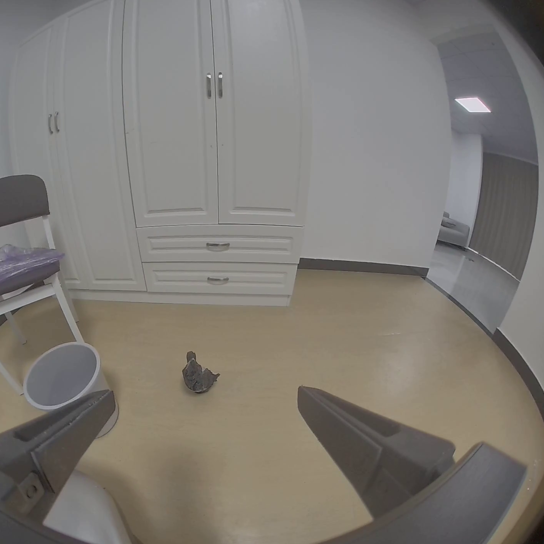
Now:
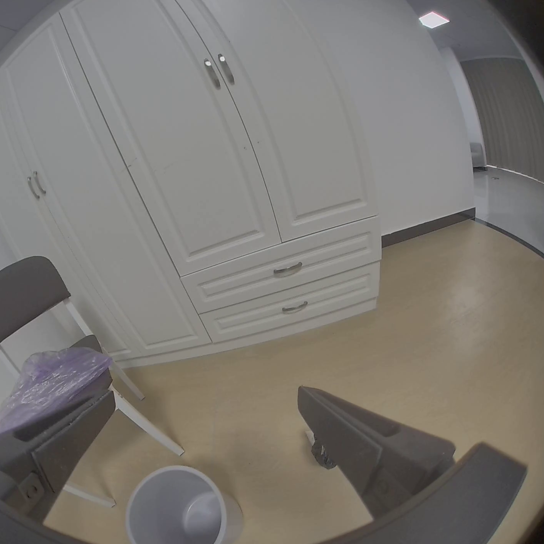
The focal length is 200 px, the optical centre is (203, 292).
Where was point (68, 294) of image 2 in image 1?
[48, 212]
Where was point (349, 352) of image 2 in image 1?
[249, 327]
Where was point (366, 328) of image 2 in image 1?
[272, 316]
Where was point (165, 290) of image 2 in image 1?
[122, 235]
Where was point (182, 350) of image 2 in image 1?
[121, 292]
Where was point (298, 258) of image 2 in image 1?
[228, 240]
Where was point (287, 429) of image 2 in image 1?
[177, 363]
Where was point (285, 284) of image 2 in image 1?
[213, 257]
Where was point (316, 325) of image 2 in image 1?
[234, 303]
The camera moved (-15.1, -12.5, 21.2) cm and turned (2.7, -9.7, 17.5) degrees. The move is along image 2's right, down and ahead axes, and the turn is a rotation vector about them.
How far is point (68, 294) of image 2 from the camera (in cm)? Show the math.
Same point in image 1: (48, 212)
Lens distortion: too large to triangulate
Estimated depth ≈ 64.3 cm
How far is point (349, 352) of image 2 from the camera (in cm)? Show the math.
Same point in image 1: (249, 327)
Lens distortion: too large to triangulate
Estimated depth ≈ 66.2 cm
